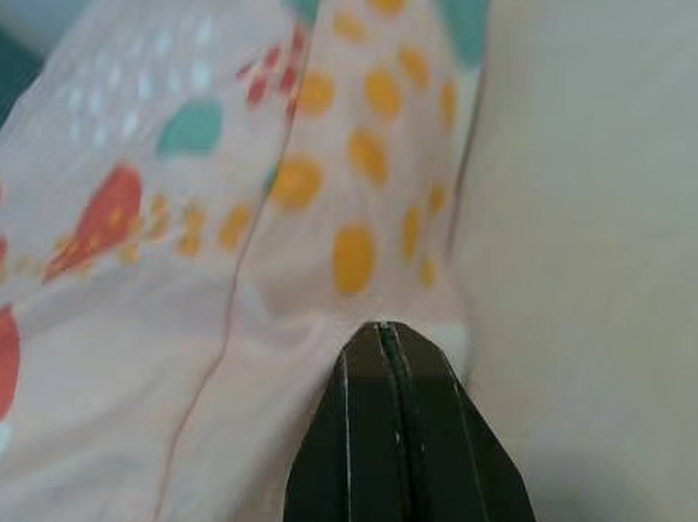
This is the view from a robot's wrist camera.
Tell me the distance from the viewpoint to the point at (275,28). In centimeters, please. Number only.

17.3

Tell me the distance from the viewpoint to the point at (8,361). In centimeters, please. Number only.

12.3

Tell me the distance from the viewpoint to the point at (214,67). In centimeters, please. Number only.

17.3

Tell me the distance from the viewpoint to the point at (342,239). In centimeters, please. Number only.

13.7

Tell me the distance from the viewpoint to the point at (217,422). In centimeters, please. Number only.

10.4

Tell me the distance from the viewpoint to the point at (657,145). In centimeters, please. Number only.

16.4

